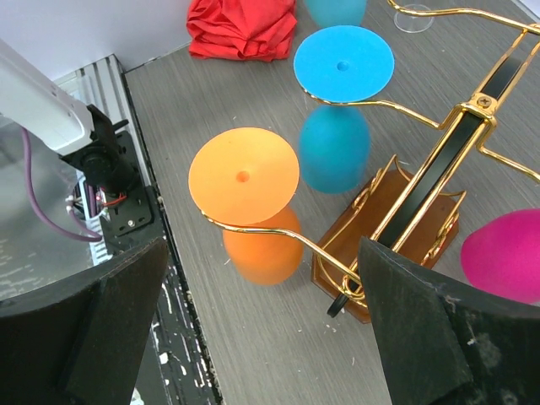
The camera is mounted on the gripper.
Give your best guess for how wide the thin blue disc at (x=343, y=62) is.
2.9 inches

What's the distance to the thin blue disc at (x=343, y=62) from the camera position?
10.1 inches

